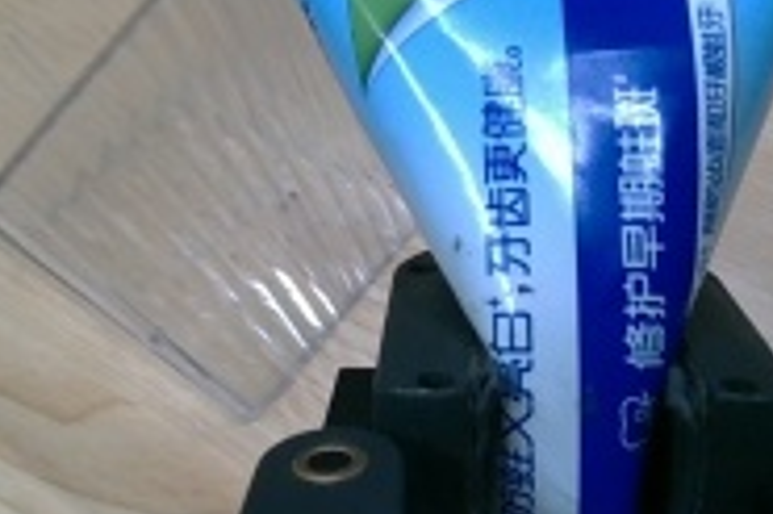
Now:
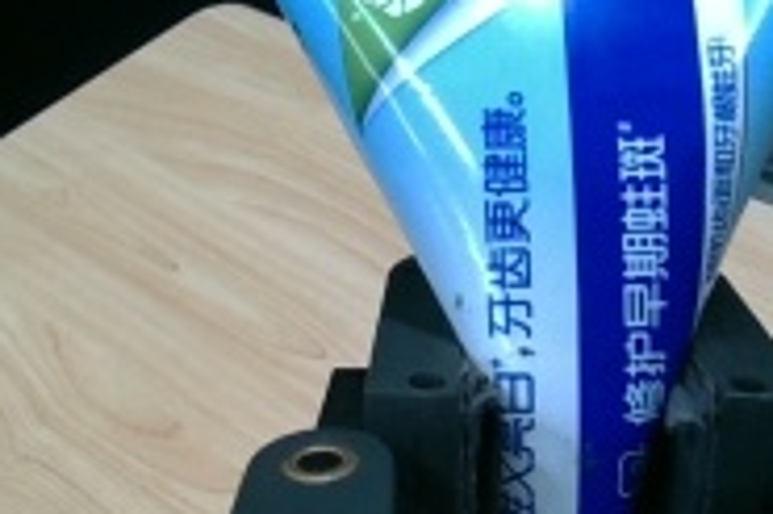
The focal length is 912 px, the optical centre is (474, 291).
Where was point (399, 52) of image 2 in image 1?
moved
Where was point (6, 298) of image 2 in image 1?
out of view
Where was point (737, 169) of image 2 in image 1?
moved
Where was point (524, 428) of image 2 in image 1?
moved
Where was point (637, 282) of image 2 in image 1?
moved
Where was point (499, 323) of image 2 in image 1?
moved
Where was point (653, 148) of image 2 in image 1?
moved
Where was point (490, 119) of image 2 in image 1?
moved
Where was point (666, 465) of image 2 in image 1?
on the gripper
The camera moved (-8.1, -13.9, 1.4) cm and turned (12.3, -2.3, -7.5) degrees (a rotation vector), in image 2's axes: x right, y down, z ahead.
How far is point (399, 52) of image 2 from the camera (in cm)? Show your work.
In image 1: it moved, so can't triangulate
Estimated depth ~ 7.7 cm
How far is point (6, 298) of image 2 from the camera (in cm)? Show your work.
In image 1: out of view, so can't triangulate
Estimated depth ~ 42.6 cm
